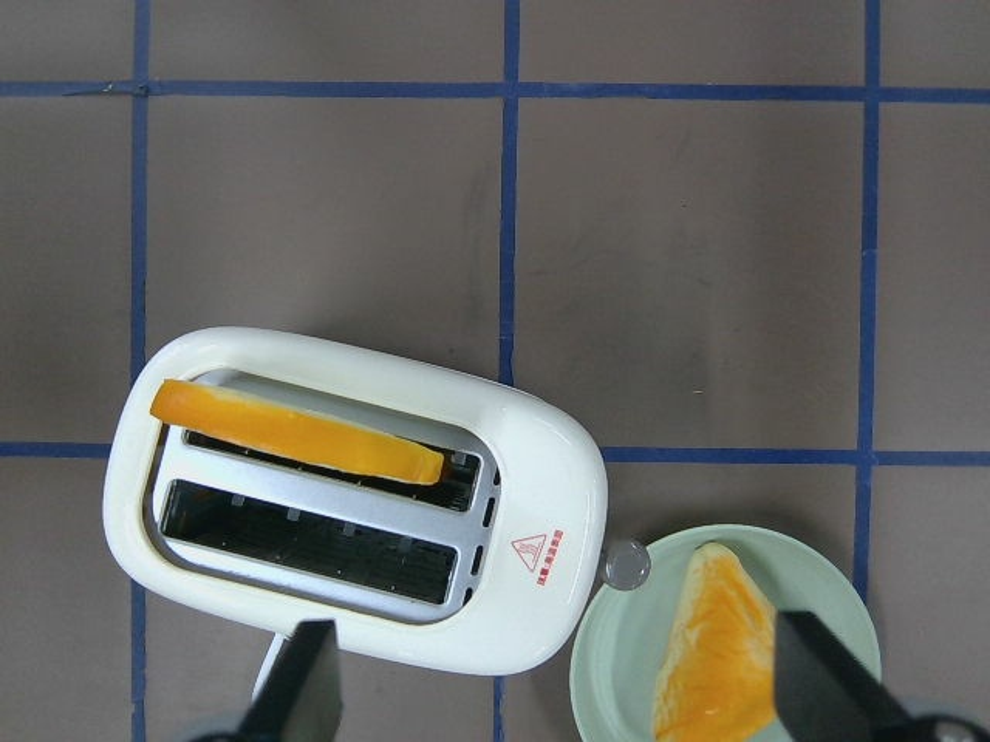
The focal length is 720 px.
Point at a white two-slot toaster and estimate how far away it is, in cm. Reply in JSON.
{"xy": [461, 572], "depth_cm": 31.7}
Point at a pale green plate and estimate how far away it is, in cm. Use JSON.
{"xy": [621, 642], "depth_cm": 47.9}
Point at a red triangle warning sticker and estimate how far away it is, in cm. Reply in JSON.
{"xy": [528, 547], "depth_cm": 31.3}
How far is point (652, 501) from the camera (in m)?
0.481
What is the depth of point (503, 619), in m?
0.314
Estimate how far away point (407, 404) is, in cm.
31.6
